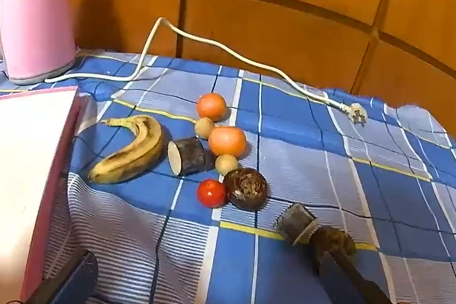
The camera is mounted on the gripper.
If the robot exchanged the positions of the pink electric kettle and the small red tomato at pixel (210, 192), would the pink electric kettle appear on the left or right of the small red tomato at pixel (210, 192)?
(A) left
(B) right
(B) right

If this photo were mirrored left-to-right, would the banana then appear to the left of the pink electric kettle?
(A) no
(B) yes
(B) yes

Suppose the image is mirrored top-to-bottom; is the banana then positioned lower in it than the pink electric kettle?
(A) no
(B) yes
(A) no

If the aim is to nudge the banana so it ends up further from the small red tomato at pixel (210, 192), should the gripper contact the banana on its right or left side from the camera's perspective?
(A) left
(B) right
(B) right

